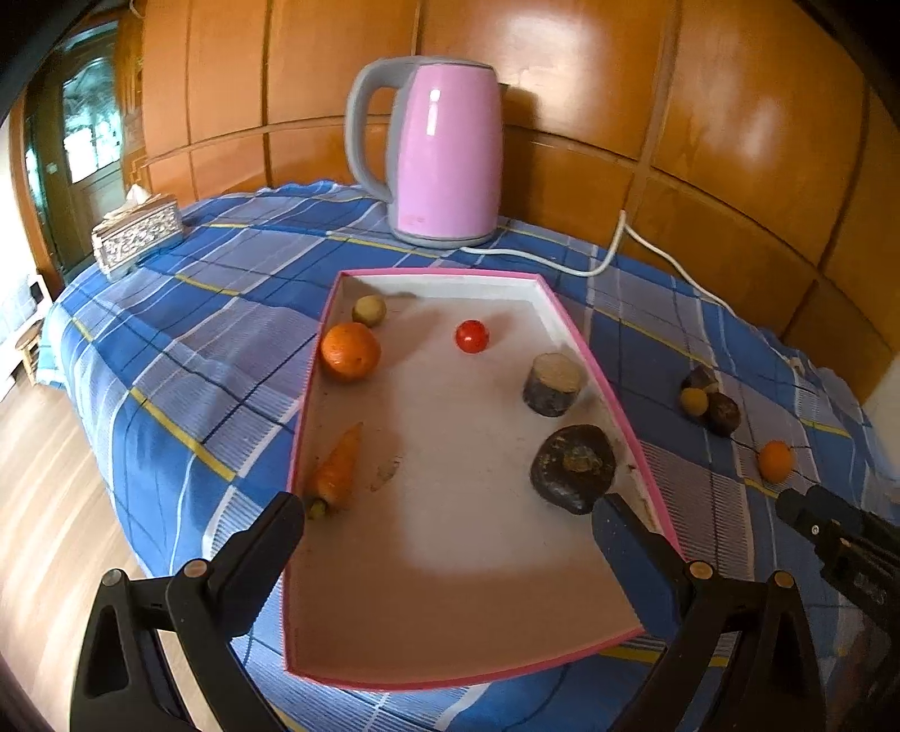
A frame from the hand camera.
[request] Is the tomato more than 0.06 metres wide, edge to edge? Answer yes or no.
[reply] no
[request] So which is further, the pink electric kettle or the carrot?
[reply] pink electric kettle
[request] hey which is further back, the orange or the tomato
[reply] tomato
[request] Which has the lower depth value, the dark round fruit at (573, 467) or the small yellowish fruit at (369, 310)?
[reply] dark round fruit
